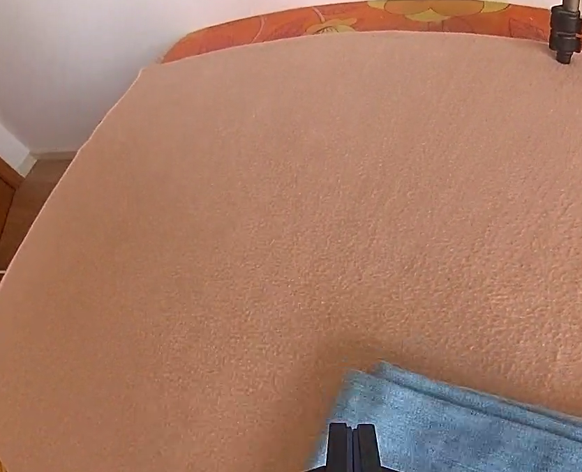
how much deeper in the frame is point (149, 81) than point (169, 333)
Measure in inches. No need to be exact. Answer in JSON.
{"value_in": 9}

what's the real distance point (192, 39) to point (404, 392)
Measure in inches. No need to be exact. Answer in JSON.
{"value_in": 23}

Estimate the camera's range to point (553, 389). Measure in inches. No need to be exact. Answer in JSON.
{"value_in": 7}

Quick sanity check: point (404, 392) more than 2.9in out from the camera? Answer in JSON.
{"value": true}

the depth at point (192, 39), in inches? No need to be exact. Answer in JSON.
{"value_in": 23}

How far off is point (514, 63) from whoever took this picture, in inches? No need to be exact. Answer in JSON.
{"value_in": 12}

Give me the range from the camera to point (557, 267). Measure in inches. No need to be exact. Answer in JSON.
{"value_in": 8}

